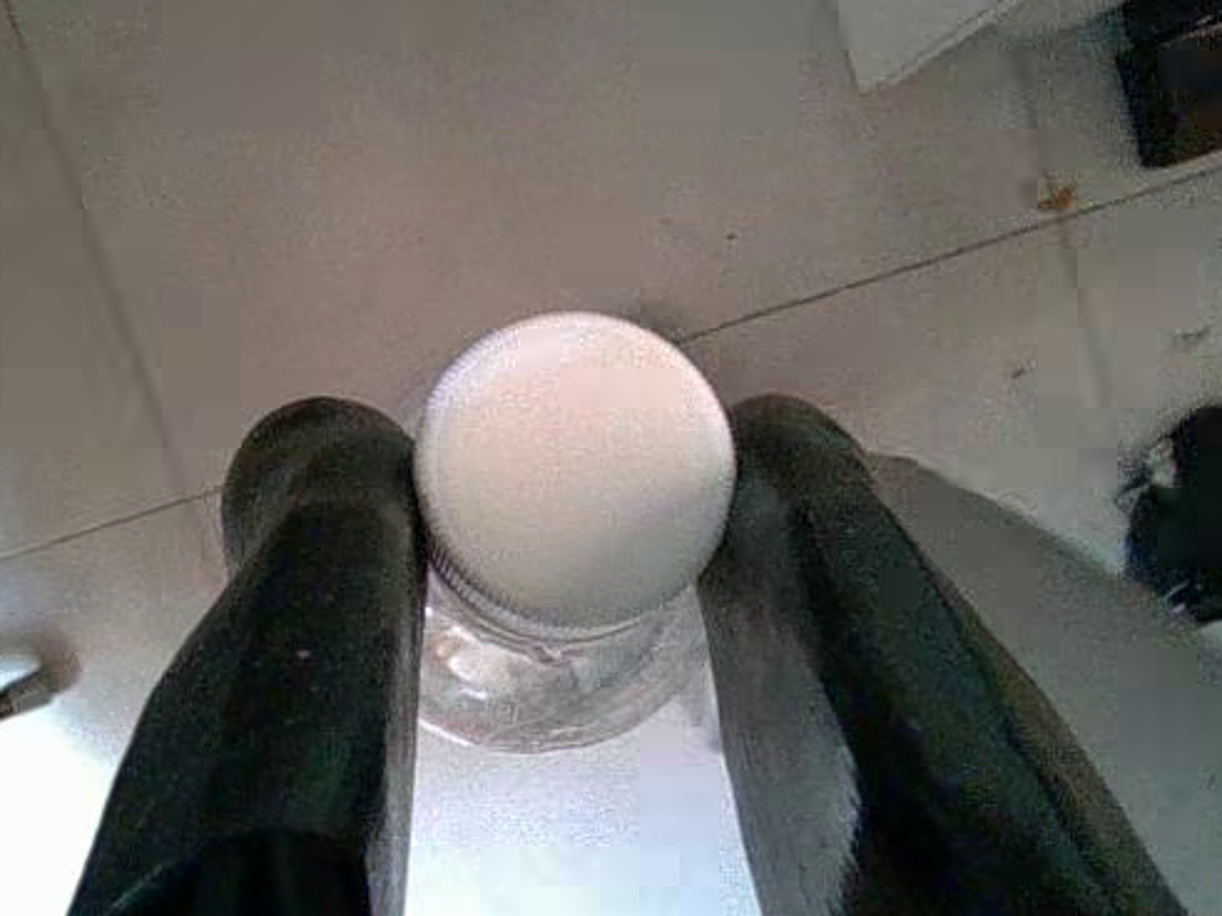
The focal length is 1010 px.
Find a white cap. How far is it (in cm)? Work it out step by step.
Position in the image: (576, 451)
Edges: (574, 314), (574, 633)
Size in pixels = 633 - 314 = 319 px
Physical size ≈ 2.7 cm
Distance from the camera = focal length * physical size / size in pixels = 1010 * 2.7 / 319 = 8.5 cm
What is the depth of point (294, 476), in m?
0.082
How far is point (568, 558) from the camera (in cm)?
8.4
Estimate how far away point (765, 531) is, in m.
0.079
